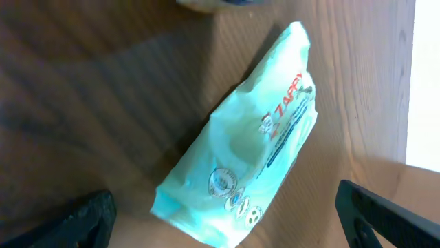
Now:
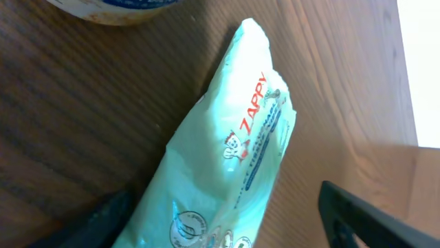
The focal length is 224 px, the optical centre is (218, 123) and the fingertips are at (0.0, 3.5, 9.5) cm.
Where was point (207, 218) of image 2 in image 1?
[238, 177]
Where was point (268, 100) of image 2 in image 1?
[300, 94]
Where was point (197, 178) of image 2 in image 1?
[234, 144]
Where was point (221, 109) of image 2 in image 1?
[262, 93]
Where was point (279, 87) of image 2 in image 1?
[311, 85]
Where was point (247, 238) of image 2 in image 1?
[260, 208]
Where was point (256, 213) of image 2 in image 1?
[271, 190]
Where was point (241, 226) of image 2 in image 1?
[258, 196]
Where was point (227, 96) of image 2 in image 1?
[269, 83]
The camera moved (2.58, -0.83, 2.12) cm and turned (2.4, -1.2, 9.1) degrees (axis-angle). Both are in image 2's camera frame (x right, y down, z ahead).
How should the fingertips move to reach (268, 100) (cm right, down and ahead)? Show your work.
In image 1: (300, 94)
Lens distortion: small
Corrected for the turn = (300, 94) rotated by (-2.4, 1.2, -9.1) degrees = (300, 90)
Shift in x = 300 - 268 = 32 px
Pixels from centre = 300 - 218 = 82 px
Depth = (focal length · move right - pixels from centre · move ahead) / shift = (224 · 2.58 - 82 · 2.12) / 32 = (577.92 - 173.84) / 32 = 404.08 / 32 = 12.6 cm
Right of the camera = (x - centre x) · depth / focal length = (268 - 218) · 12.6 / 224 = 2.8 cm
Down from the camera = (y - centre y) · depth / focal length = (100 - 123) · 12.6 / 224 = -1.3 cm
Offset = (right, down, depth) - fingertips = (2.8, -1.3, 12.6) - (0.0, 3.5, 9.5) = (2.8, -4.8, 3.1) cm
Between the fingers? no
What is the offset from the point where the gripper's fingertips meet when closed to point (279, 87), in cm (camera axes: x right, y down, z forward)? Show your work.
In image 1: (311, 85)
Lens distortion: small
Corrected for the turn = (311, 85) rotated by (-2.4, 1.2, -9.1) degrees = (309, 80)
Shift in x = 309 - 279 = 30 px
Pixels from centre = 309 - 218 = 91 px
Depth = (focal length · move right - pixels from centre · move ahead) / shift = (224 · 2.58 - 91 · 2.12) / 30 = (577.92 - 192.92) / 30 = 385 / 30 = 12.8 cm
Right of the camera = (x - centre x) · depth / focal length = (279 - 218) · 12.8 / 224 = 3.5 cm
Down from the camera = (y - centre y) · depth / focal length = (87 - 123) · 12.8 / 224 = -2.1 cm
Offset = (right, down, depth) - fingertips = (3.5, -2.1, 12.8) - (0.0, 3.5, 9.5) = (3.5, -5.6, 3.3) cm
Between the fingers? no
